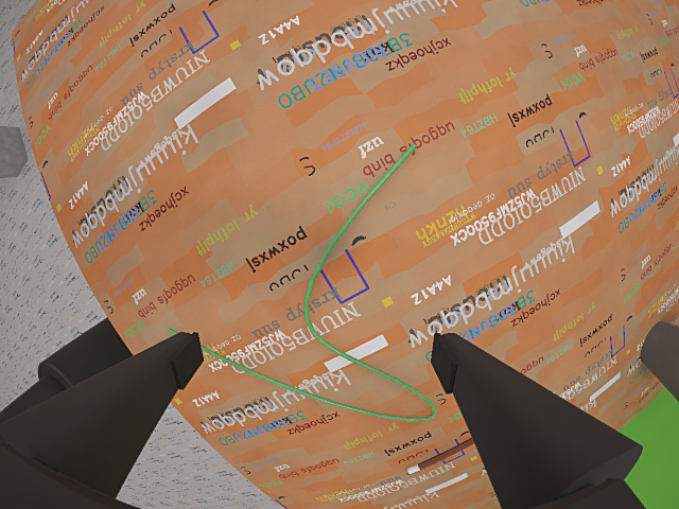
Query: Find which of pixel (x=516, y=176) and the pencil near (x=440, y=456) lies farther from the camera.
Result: The pencil near (x=440, y=456)
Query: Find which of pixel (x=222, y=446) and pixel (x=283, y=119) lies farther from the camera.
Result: Pixel (x=222, y=446)
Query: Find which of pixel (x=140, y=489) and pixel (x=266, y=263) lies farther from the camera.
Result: Pixel (x=140, y=489)
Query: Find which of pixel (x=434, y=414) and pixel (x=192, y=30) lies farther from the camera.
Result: Pixel (x=434, y=414)
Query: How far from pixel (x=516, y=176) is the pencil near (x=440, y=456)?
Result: 0.266 meters
